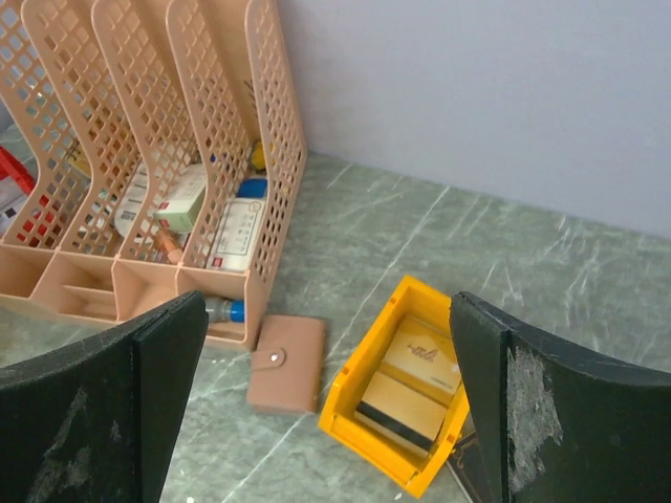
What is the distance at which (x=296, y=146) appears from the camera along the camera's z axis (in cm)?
58.1

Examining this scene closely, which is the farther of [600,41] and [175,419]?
[600,41]

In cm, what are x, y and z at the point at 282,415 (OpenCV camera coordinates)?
(-6.8, 18.7, 46.0)

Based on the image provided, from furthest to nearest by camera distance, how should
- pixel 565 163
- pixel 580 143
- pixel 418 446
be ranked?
pixel 565 163 > pixel 580 143 > pixel 418 446

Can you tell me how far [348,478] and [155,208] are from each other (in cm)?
40.1

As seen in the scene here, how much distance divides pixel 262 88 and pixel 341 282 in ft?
0.82

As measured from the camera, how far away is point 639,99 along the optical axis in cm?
38.9

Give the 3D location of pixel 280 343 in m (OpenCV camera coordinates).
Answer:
(-0.073, 0.110, 0.479)

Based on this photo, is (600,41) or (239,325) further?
(239,325)

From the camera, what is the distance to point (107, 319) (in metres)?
0.52

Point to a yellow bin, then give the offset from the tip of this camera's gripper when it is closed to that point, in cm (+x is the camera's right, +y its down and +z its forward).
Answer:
(359, 392), offset (2.0, 13.7, 29.0)

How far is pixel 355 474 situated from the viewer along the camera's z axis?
426 millimetres

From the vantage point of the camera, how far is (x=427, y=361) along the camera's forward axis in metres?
0.46

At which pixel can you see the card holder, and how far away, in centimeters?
[288, 363], 46.7 centimeters

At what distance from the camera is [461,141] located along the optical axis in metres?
0.52

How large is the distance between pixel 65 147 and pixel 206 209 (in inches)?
9.45

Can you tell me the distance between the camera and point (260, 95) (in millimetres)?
432

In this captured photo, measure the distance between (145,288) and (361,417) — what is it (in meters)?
0.31

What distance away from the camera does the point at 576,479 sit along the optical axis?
0.240 ft
